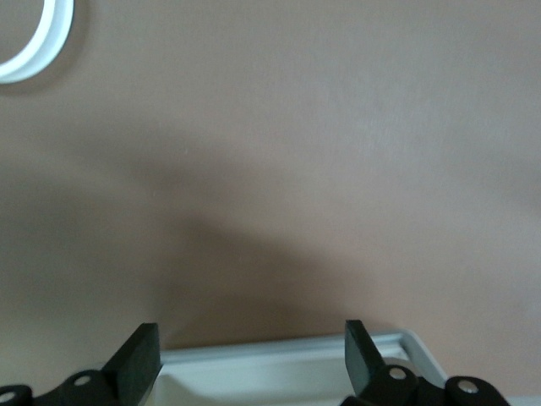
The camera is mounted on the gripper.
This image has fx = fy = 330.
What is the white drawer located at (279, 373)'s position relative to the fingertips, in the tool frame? 0.6 inches right, 4.7 inches down, 6.1 inches forward
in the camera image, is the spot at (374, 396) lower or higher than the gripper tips lower
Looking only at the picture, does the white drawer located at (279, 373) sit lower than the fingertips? yes
